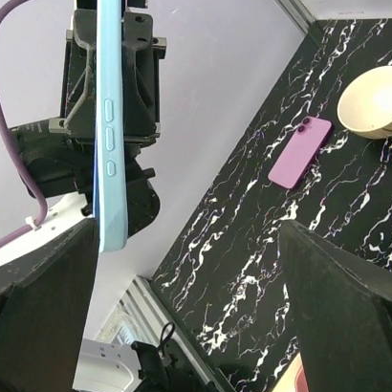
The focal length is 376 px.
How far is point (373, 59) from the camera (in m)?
0.685
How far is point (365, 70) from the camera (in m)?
0.687
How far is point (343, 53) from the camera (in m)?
0.746
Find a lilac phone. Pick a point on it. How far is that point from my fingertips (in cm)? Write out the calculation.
Where the fingertips would meet: pixel (188, 226), depth ≈ 14.9 cm
Lilac phone: pixel (300, 151), depth ≈ 70.5 cm
Forward = object depth - fingertip depth = 70.5 - 14.9 = 55.6 cm
Right of the fingertips ≈ 20.4 cm
Down from the fingertips ≈ -6.9 cm
Distance = sqrt(forward^2 + right^2 + down^2) = sqrt(55.6^2 + 20.4^2 + (-6.9)^2) = 59.6 cm
